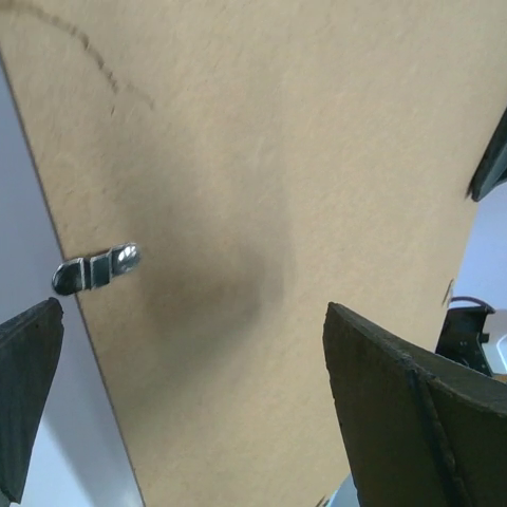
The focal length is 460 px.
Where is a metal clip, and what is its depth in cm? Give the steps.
Location: (86, 274)
Endpoints: (52, 283), (140, 257)
Size in the image = √((140 - 52)² + (283 - 257)²) = 92 px
True size ≈ 2.2 cm
Distance from the camera = focal length · true size / size in the image = 460 · 2.2 / 92 = 11.0 cm
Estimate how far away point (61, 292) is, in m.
0.102
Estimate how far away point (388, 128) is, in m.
0.174
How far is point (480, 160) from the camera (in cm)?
28.4
